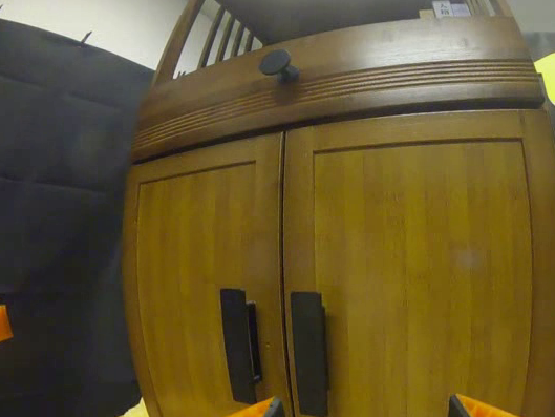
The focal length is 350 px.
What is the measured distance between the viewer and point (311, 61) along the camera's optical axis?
38.5 cm

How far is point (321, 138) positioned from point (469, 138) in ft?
0.49

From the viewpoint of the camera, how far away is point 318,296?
11.83 inches

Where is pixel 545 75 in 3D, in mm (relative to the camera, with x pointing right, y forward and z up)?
(882, 828, 595)

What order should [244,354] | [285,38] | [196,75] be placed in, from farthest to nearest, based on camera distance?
[285,38] → [196,75] → [244,354]

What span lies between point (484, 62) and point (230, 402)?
53.6 centimetres

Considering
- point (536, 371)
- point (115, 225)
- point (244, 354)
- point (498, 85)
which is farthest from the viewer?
point (115, 225)

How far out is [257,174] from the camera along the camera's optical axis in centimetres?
37.7

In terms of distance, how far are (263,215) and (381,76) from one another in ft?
0.70

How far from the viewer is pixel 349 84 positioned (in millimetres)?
347

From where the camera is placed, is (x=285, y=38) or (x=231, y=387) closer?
(x=231, y=387)

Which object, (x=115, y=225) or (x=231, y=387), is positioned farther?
(x=115, y=225)

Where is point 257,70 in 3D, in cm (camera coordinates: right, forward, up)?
(-3.7, 42.0, 20.8)

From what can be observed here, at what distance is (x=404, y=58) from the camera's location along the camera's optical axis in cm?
32.5

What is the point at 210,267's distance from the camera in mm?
388

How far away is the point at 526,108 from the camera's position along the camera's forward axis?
0.838 ft

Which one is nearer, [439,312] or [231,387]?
[439,312]

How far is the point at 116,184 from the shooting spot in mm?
1311

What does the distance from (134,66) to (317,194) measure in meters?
1.52

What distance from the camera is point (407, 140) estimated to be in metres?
0.30

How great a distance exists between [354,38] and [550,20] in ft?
4.28

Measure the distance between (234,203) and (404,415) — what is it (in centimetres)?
31.7

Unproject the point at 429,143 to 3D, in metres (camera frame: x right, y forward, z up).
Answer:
(0.141, 0.292, 0.075)
